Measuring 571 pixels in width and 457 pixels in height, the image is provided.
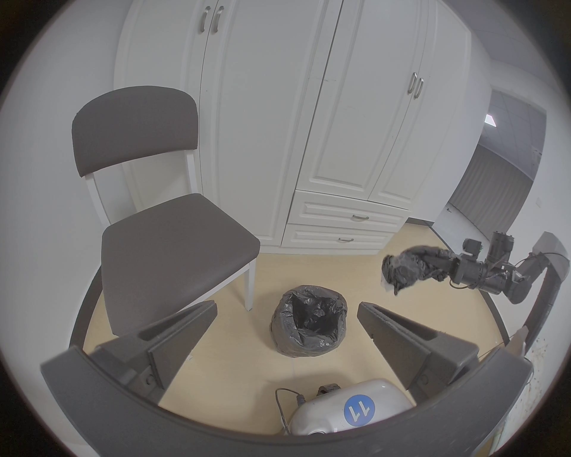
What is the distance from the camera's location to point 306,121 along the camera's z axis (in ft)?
1.582

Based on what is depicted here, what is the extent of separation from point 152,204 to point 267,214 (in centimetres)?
57.4

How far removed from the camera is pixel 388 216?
0.821 meters

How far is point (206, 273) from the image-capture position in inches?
11.50

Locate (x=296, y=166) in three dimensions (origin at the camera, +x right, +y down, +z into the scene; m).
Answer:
(0.045, -0.251, 0.594)

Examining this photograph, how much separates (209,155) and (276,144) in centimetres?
25.7

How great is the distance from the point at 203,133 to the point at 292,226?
581 millimetres

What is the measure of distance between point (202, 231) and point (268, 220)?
1.328 feet

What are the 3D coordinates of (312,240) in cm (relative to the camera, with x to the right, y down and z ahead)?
(16.4, 7.3, 89.6)

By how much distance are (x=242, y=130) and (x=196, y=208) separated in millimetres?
315

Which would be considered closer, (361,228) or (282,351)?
(282,351)

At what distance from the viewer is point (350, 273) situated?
934 millimetres

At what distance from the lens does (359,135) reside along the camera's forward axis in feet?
1.736

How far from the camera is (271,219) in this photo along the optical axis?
0.755m

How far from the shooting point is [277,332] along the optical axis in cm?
43.1

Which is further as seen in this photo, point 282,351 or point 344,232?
point 344,232

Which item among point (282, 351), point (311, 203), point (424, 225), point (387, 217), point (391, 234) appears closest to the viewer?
point (282, 351)

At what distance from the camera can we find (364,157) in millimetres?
593

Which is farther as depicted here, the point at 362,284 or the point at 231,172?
the point at 362,284

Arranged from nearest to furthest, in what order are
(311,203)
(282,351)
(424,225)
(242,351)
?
(282,351), (242,351), (311,203), (424,225)

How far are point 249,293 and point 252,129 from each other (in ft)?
1.951

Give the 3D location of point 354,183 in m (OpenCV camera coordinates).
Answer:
(0.326, -0.212, 0.674)

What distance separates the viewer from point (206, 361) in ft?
1.434
